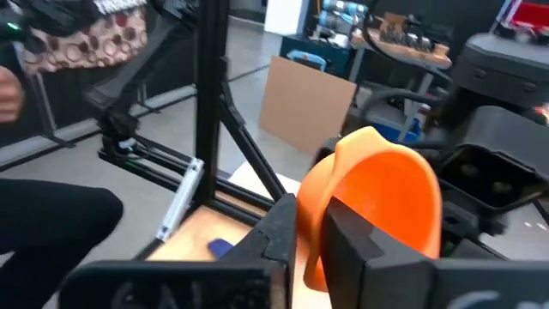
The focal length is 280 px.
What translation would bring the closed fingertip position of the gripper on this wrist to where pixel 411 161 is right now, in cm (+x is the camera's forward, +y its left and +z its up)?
(0.0, -4.2, 1.6)

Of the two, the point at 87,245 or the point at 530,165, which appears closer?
the point at 530,165

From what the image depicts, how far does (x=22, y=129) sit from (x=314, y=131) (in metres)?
2.094

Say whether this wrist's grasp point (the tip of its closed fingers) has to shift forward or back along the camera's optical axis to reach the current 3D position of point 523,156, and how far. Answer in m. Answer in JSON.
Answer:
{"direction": "forward", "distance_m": 0.035}

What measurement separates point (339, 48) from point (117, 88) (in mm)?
2045

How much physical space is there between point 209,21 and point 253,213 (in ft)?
1.092

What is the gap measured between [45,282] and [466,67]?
0.936 m

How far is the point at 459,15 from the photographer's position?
125.51 inches

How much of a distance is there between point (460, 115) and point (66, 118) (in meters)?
2.657

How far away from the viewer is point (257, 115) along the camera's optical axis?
9.680 feet

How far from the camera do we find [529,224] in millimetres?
2059

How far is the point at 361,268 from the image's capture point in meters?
0.061

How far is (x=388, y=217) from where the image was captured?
4.89 inches

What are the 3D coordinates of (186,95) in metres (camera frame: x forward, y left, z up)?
(3.254, 1.048, 0.706)

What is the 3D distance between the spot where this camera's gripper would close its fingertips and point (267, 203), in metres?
0.462

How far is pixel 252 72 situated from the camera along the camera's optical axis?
166.61 inches

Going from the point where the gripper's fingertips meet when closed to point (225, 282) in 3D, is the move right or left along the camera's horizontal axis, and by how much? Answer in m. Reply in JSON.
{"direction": "left", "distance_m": 0.017}

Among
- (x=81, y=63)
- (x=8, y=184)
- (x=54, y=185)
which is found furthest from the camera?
(x=81, y=63)

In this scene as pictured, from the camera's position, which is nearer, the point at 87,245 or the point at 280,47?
the point at 87,245

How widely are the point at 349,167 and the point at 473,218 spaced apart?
0.130 metres

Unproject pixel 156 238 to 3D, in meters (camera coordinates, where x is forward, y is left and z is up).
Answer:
(0.477, 0.206, -0.140)

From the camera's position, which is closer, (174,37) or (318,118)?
(174,37)

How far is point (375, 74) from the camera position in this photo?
3164 millimetres

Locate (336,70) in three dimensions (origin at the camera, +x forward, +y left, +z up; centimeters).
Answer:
(233.4, -50.3, 71.4)

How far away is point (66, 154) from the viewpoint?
1980 mm

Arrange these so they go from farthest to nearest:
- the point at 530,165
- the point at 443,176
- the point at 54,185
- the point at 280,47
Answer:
1. the point at 280,47
2. the point at 54,185
3. the point at 443,176
4. the point at 530,165

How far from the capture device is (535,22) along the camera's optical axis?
2934mm
